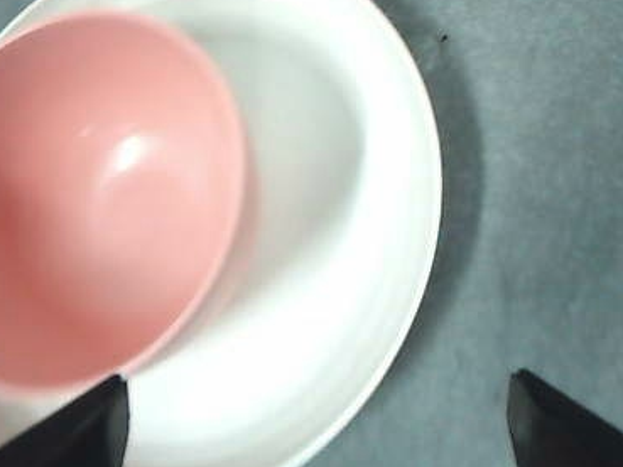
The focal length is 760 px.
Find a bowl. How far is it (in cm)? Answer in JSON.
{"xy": [75, 182], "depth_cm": 29.2}
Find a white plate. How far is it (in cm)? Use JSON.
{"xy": [304, 322], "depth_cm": 25.6}
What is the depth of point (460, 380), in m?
0.239
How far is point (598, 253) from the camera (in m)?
0.238
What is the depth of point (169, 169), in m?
0.289
